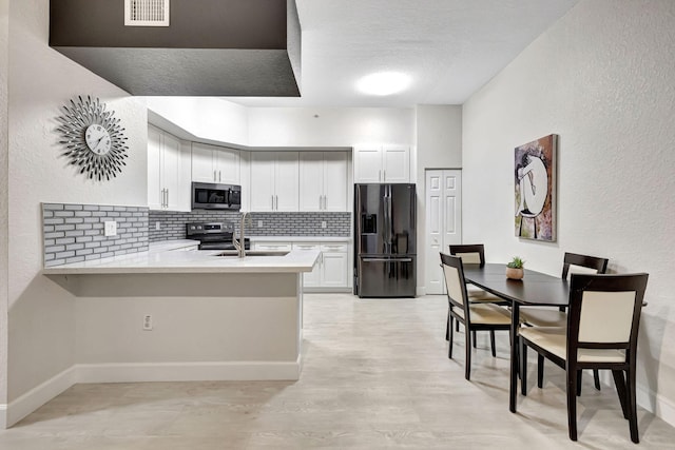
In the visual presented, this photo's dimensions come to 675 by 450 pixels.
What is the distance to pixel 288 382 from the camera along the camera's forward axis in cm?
251

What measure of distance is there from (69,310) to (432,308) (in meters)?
3.78

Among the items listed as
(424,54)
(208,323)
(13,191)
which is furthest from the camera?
(424,54)

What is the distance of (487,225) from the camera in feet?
14.3

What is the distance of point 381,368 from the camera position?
2.76m

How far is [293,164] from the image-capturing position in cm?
565

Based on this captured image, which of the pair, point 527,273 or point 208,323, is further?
point 527,273

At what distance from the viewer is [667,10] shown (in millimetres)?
1991

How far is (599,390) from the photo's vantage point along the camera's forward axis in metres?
2.39

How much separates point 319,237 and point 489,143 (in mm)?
2772

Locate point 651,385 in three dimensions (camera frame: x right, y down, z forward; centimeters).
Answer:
(188, 96, 213)

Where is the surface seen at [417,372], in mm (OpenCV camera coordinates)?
(600, 1112, 2676)

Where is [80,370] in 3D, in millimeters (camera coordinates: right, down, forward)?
(-1804, 1022, 2496)

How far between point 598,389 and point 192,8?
11.7 ft

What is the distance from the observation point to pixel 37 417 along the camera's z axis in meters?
2.07

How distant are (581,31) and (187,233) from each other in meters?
4.96

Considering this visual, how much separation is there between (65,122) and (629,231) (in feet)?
12.1

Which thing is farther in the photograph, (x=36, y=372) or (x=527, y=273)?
(x=527, y=273)

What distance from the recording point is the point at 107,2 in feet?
6.95

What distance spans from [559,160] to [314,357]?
8.59 feet

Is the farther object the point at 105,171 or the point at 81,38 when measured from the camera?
the point at 105,171

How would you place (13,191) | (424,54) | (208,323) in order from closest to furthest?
1. (13,191)
2. (208,323)
3. (424,54)

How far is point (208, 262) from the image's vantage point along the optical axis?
2398mm
